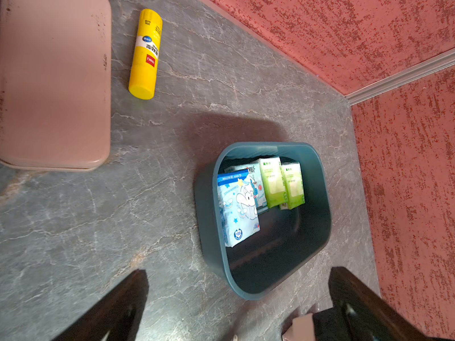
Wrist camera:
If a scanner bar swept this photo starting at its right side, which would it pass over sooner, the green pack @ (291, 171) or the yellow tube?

The green pack

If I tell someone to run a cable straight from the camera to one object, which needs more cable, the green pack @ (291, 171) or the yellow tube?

The green pack

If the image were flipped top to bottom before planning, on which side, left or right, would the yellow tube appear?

Left

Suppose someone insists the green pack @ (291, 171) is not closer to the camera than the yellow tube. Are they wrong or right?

Right

